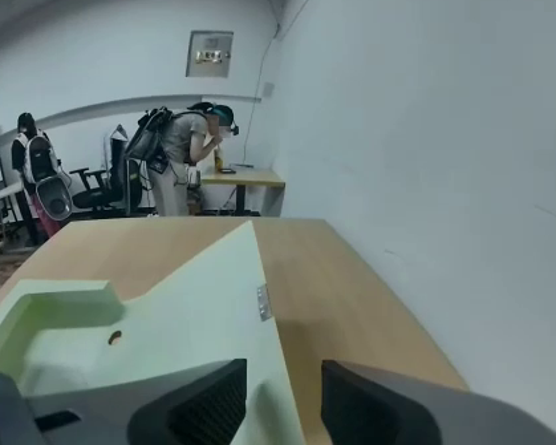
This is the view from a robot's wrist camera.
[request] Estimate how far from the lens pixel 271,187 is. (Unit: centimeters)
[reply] 216.5 cm
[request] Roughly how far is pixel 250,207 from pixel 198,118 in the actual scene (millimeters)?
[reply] 1546 mm
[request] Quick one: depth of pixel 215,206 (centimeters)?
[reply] 269.3 cm
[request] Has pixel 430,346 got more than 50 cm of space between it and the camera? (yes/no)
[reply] no
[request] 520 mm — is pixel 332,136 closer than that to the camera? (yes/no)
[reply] no
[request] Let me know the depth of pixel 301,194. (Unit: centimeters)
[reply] 121.4 cm
